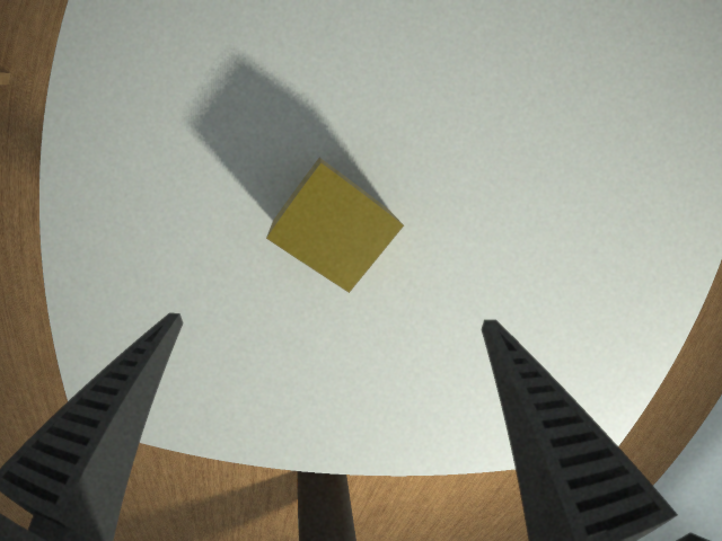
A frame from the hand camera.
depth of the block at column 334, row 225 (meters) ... 0.180
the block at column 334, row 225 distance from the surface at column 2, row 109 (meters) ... 1.614
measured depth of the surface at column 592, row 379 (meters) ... 0.311
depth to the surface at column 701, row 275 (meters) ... 0.289
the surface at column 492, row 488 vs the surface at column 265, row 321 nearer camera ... surface at column 265, row 321
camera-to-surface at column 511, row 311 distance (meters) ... 0.259
